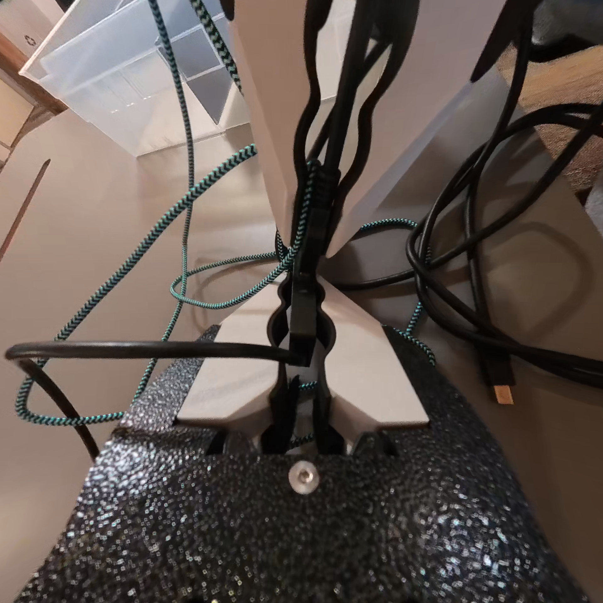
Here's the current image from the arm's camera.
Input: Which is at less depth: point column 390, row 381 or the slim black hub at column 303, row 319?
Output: Point column 390, row 381 is nearer.
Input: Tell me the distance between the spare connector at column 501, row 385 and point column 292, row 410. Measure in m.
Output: Looks like 0.097 metres.
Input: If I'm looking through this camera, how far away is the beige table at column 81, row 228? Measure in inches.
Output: Its depth is about 11.8 inches.
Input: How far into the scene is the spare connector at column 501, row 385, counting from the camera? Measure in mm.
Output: Close to 107 millimetres.
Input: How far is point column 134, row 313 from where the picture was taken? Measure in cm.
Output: I'd estimate 21.4 centimetres.
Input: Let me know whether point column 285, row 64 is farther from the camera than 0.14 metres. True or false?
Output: false
